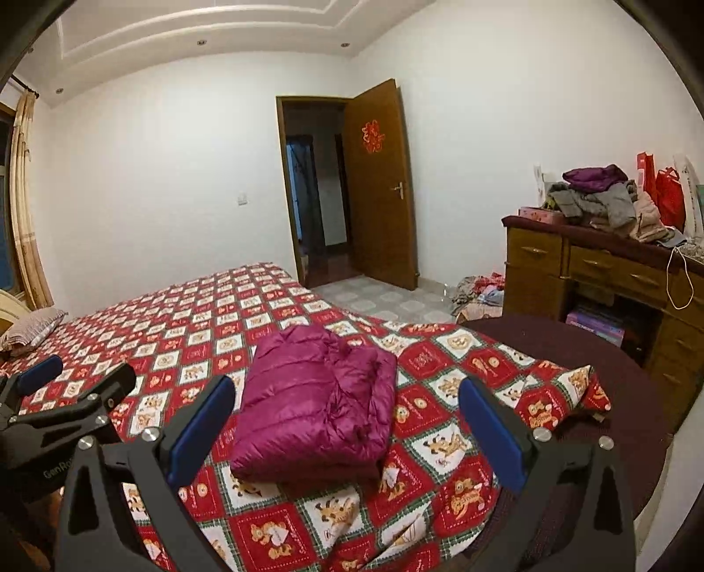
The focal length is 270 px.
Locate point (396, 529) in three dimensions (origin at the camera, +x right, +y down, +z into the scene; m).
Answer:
(0.057, 0.247, 0.220)

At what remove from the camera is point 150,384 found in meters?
0.532

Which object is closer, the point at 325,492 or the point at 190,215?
the point at 325,492

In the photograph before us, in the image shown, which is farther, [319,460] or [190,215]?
[190,215]

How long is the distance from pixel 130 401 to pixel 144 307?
836 mm

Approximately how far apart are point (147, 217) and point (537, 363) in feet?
8.316

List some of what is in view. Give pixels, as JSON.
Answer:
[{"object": "wooden dresser", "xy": [607, 273]}]

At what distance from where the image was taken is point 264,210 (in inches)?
88.69

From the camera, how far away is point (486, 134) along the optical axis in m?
1.315

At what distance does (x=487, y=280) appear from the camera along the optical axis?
64.74 inches

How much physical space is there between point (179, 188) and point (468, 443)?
245.1 cm

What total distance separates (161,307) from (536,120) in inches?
86.21

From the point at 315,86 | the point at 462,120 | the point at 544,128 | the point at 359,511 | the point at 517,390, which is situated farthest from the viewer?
the point at 315,86

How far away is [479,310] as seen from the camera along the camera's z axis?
1.528 m

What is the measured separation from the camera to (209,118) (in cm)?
174.6

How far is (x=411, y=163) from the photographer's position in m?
2.063

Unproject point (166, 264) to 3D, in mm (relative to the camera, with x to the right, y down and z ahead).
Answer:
(-1502, -343, 1923)

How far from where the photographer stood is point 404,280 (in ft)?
8.457
